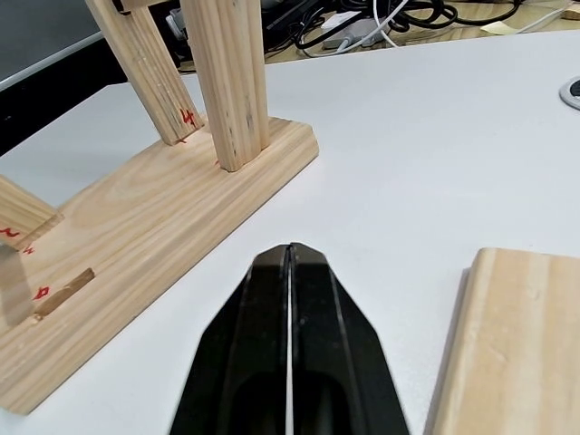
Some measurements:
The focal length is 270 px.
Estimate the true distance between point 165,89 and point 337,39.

About 27.5 centimeters apart.

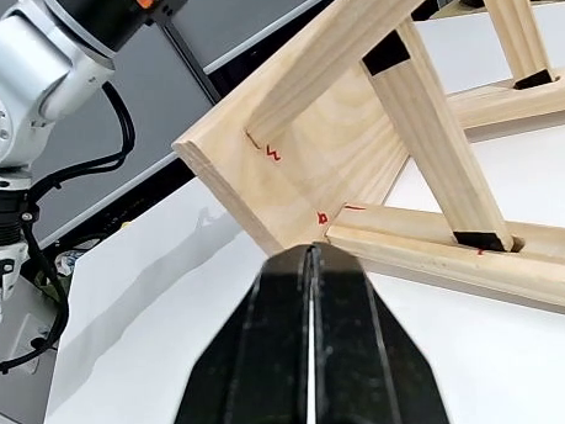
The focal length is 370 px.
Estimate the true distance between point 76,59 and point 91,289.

About 33.7 centimeters apart.

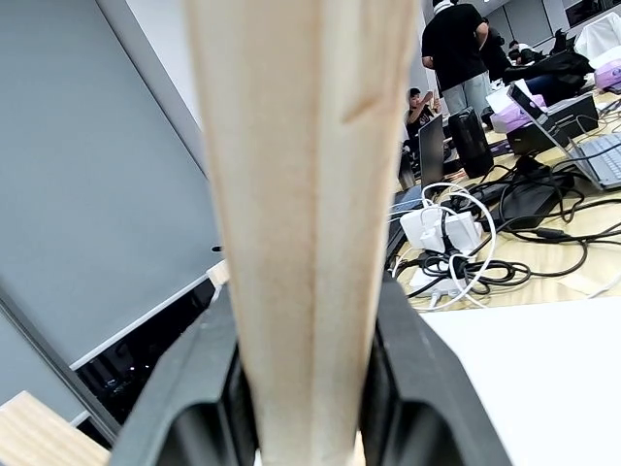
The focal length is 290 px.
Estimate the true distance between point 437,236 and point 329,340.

About 52.7 centimeters apart.

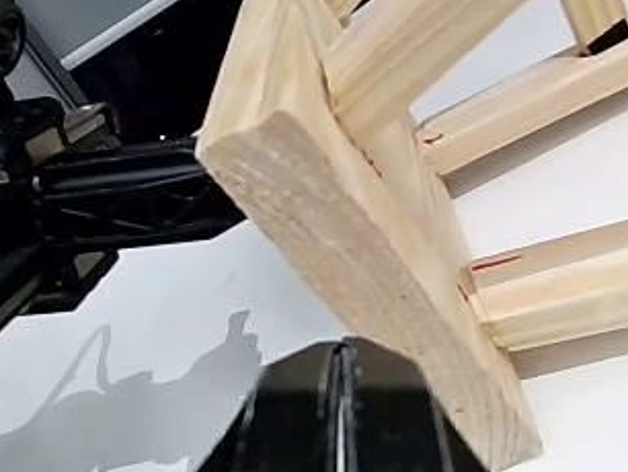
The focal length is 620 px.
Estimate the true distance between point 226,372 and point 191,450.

About 4.7 centimeters apart.

